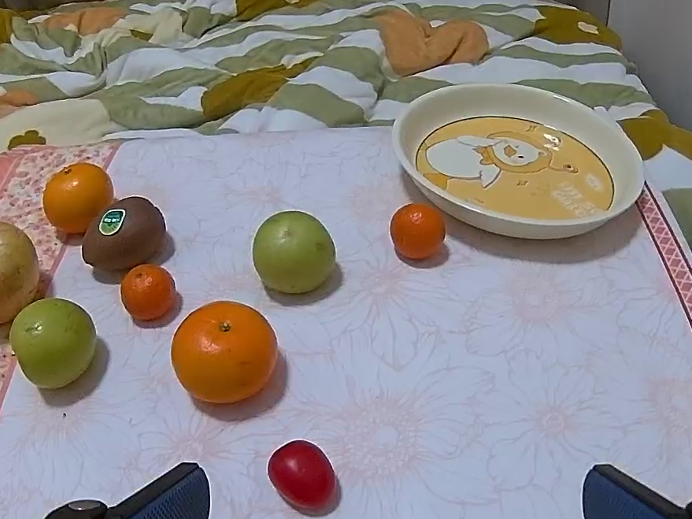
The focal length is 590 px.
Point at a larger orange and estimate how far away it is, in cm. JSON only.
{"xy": [223, 352], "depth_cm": 29.8}
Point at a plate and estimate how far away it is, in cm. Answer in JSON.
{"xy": [516, 160], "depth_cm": 46.8}
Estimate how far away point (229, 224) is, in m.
0.418
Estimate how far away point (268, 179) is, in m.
0.452
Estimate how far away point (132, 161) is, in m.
0.470
